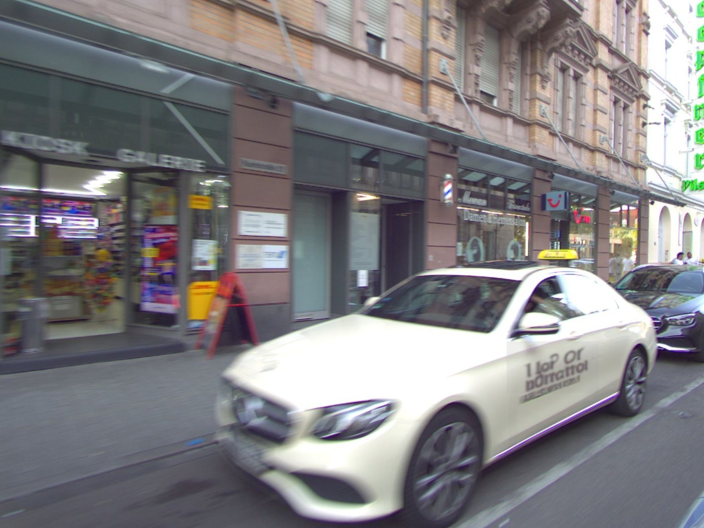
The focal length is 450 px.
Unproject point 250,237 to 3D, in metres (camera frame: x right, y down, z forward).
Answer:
(-1.55, -0.40, 6.98)

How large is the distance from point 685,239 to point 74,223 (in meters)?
26.4

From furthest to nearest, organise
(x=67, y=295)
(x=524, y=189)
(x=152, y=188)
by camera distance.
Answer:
1. (x=524, y=189)
2. (x=67, y=295)
3. (x=152, y=188)

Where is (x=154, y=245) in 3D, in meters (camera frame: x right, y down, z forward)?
(-2.91, -0.26, 6.72)

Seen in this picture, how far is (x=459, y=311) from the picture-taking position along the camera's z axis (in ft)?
15.6

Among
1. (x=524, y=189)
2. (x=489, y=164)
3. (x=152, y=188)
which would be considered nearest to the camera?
(x=152, y=188)

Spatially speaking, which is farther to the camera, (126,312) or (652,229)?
(652,229)

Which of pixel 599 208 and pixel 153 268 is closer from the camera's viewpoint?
pixel 153 268

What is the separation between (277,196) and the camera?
719 cm

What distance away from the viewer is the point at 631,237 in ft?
59.2

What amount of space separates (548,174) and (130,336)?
438 inches

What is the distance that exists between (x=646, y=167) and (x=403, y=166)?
14.6m

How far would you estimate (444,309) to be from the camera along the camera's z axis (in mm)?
4972

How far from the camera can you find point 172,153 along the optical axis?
6.19m

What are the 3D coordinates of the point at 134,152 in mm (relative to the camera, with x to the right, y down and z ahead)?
(-2716, -1343, 5682)

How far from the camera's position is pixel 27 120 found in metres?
5.19

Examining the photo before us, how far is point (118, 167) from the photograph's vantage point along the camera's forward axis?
263 inches

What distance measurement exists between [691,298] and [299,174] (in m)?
6.56

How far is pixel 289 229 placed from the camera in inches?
290

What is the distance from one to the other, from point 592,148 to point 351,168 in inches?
434

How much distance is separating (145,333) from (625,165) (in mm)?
17690

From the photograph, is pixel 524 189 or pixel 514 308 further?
pixel 524 189

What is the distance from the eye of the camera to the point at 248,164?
271 inches
